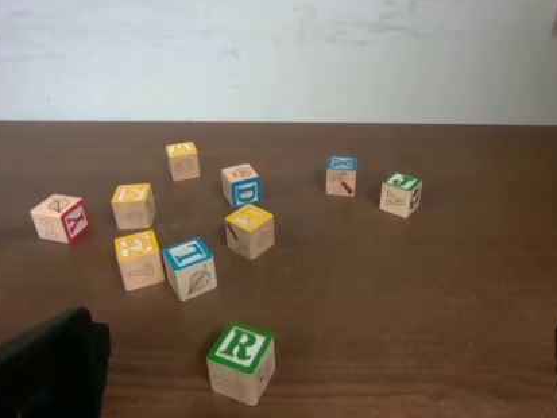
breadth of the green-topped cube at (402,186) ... 36 millimetres
